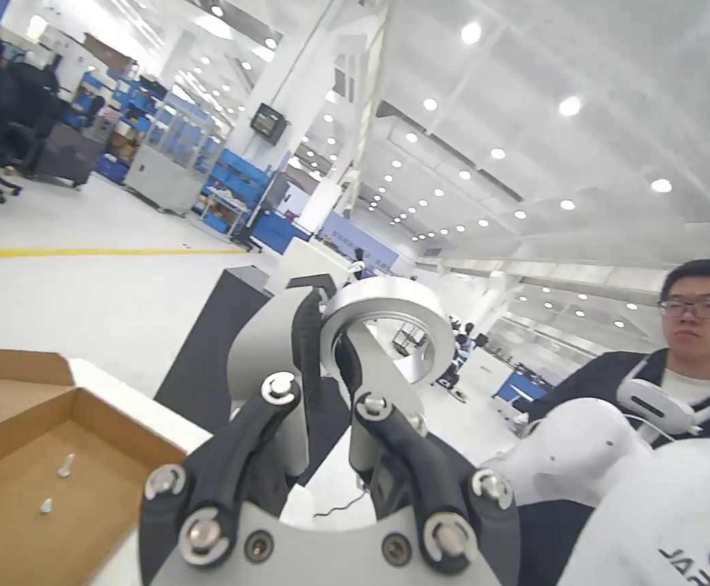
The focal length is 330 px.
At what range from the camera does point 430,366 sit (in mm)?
138

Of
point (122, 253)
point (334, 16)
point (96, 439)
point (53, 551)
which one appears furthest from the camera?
point (334, 16)

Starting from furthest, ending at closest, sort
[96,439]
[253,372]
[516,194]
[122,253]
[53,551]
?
[516,194]
[122,253]
[96,439]
[53,551]
[253,372]

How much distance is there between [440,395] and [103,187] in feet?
21.246

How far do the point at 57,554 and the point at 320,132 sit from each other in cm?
824.0

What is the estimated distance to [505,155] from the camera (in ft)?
19.767

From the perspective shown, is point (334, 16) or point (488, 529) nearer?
point (488, 529)

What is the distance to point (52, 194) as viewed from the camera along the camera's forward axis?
10.641ft

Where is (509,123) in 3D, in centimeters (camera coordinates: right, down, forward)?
(241.7, -265.9, 539.6)

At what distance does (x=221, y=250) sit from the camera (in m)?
5.548

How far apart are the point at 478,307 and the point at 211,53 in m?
7.570

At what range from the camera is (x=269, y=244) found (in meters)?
7.009

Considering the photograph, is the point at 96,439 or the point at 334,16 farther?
the point at 334,16

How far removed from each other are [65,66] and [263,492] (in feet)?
18.047

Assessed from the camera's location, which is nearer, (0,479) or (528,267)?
(0,479)

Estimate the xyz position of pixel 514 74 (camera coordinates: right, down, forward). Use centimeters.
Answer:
(216.0, -295.6, 463.7)

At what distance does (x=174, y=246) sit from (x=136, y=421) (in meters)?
4.382

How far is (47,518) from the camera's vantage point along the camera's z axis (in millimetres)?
330

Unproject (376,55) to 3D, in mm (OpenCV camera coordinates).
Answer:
(340, -3828, 5425)

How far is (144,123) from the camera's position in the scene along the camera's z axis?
5278 millimetres

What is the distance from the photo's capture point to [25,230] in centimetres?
228.0

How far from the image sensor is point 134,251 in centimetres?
327.0

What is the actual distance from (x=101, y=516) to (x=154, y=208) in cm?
631.4
